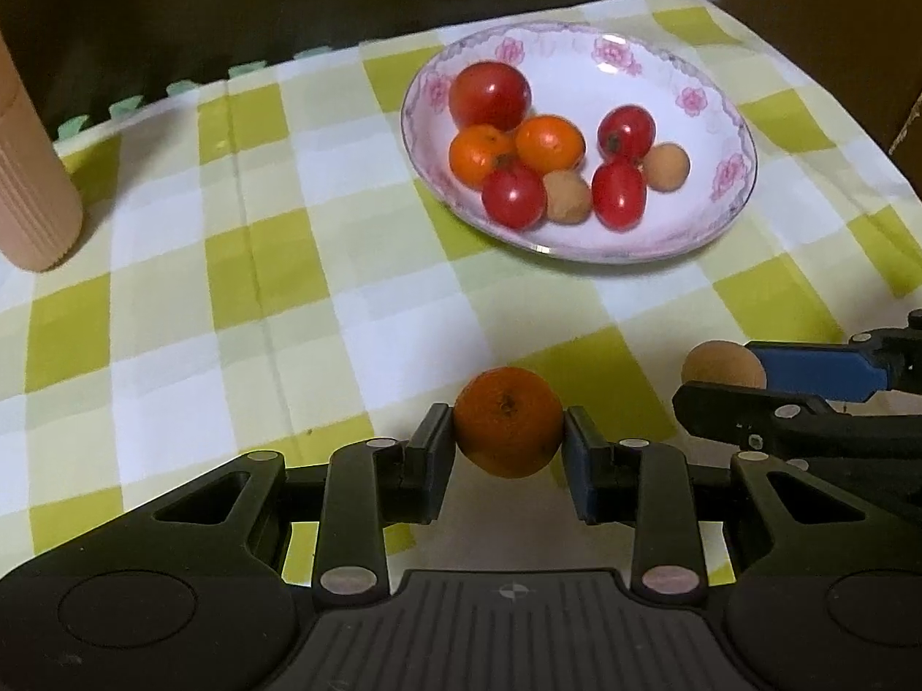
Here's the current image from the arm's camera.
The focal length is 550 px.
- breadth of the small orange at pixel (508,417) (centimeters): 2.9
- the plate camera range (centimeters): 31.4
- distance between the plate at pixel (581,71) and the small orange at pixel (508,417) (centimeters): 24.9
